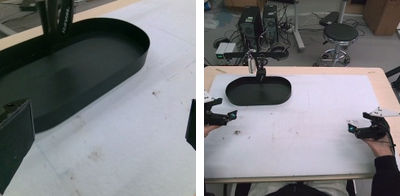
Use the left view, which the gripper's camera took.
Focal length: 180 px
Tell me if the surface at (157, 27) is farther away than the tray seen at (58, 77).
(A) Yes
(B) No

(A) Yes

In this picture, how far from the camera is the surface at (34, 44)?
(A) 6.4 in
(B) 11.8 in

(B) 11.8 in

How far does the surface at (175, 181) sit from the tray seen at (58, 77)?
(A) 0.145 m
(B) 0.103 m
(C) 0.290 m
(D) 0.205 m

(D) 0.205 m

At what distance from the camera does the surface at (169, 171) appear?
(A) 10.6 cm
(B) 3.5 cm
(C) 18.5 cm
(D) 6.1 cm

(C) 18.5 cm

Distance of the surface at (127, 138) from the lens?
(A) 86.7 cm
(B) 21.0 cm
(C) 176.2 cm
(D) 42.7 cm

(B) 21.0 cm

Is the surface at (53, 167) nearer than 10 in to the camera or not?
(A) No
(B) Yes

(B) Yes

